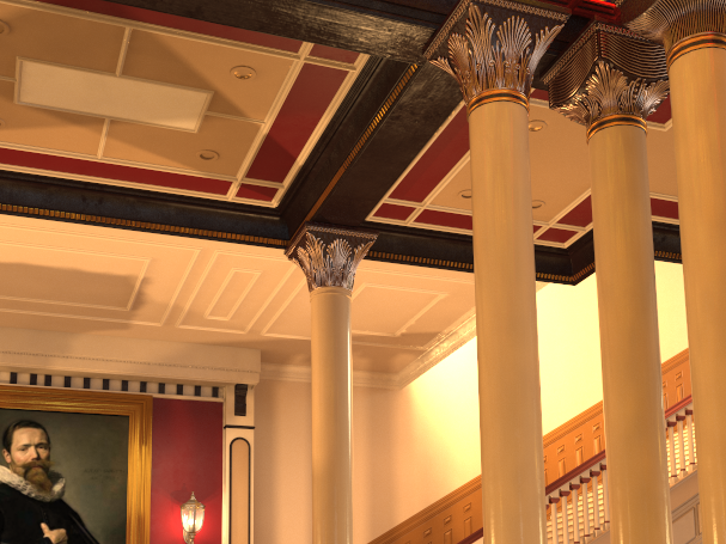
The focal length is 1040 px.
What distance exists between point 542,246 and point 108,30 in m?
4.83

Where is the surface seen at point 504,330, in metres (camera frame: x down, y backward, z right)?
(0.32, -5.80, 0.78)

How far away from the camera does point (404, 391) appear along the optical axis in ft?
48.4

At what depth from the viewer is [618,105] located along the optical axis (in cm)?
663

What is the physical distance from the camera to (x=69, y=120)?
8165mm

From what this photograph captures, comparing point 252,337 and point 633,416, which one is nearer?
point 633,416

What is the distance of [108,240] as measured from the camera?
410 inches

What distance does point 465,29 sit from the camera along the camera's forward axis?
6.44 metres

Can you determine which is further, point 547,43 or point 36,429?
point 36,429

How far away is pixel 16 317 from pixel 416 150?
6.27m

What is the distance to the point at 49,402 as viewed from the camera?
1275cm

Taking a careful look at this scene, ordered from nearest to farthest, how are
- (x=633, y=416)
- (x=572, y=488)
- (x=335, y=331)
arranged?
(x=633, y=416), (x=335, y=331), (x=572, y=488)

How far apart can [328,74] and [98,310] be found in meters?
5.53

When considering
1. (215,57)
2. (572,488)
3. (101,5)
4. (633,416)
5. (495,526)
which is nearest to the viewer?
(495,526)

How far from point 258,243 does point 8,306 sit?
3.92 meters

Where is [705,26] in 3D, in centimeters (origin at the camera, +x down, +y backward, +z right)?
(-129, -591, 182)

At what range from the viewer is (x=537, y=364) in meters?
5.81

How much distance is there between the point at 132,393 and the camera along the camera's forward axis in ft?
43.2

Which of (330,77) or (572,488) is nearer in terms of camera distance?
(330,77)

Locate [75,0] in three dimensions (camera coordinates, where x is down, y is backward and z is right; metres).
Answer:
(-1.60, -6.91, -1.76)

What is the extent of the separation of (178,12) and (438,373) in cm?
927

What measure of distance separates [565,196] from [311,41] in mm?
3478

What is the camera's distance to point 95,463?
12688 mm
